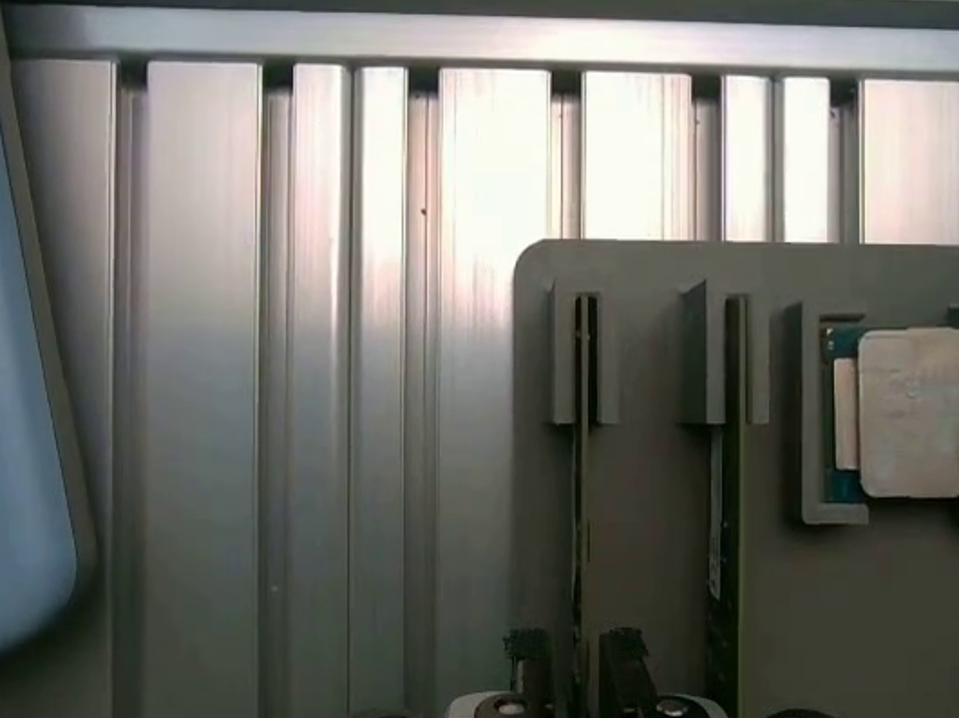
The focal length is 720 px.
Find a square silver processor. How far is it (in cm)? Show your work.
Location: (938, 386)
Endpoints: (937, 330), (937, 496)
Apparent span = 496 - 330 = 166 px
True span ≈ 4.2 cm
Depth = focal length * true span / apparent span = 720 * 4.2 / 166 = 18.2 cm
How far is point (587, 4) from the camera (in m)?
0.20
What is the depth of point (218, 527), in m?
0.19
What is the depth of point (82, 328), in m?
0.19
